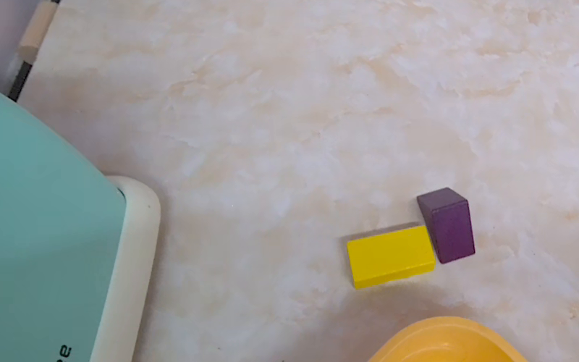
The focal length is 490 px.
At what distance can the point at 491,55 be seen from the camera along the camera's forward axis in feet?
1.447

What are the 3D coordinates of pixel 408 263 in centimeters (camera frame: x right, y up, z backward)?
(8.6, -5.5, -33.6)

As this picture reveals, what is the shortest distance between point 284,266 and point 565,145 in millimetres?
255

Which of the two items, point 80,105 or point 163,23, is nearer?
point 80,105

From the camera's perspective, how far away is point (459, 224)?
0.339m

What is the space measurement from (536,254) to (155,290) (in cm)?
27.7

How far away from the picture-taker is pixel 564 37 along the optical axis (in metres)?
0.441

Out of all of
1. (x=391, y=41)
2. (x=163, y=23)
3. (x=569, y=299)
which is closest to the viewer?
(x=569, y=299)

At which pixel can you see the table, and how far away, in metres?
(464,35), 0.458 metres

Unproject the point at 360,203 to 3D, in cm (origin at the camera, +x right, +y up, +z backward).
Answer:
(5.9, -1.7, -38.2)

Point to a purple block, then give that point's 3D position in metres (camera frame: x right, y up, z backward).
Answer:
(446, 224), at (0.115, -0.029, -0.338)

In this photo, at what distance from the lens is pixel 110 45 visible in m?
0.502

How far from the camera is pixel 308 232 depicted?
37.7cm

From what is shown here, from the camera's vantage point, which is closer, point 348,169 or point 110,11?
point 348,169

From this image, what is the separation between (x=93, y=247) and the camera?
325 millimetres

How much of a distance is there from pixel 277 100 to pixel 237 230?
4.71 inches

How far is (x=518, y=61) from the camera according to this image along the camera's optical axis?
1.419 ft

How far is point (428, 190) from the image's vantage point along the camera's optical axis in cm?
37.8

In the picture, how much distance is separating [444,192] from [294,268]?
0.126 meters
